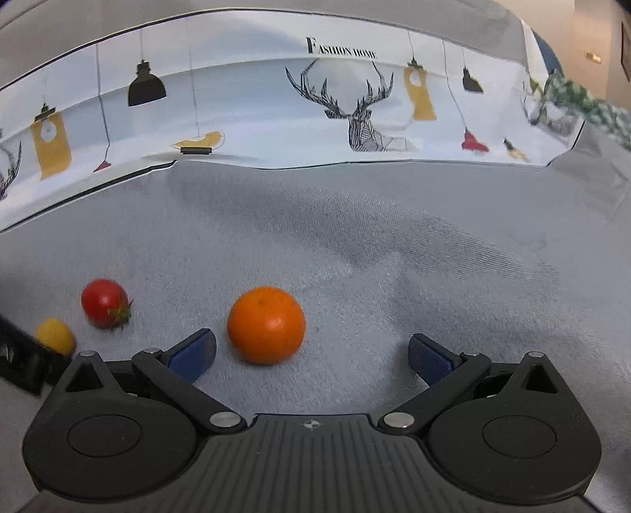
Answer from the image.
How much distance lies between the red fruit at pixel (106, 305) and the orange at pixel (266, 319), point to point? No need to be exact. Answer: 10 cm.
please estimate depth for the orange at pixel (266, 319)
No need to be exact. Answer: 13 cm.
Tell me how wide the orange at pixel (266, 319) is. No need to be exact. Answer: 4 cm.
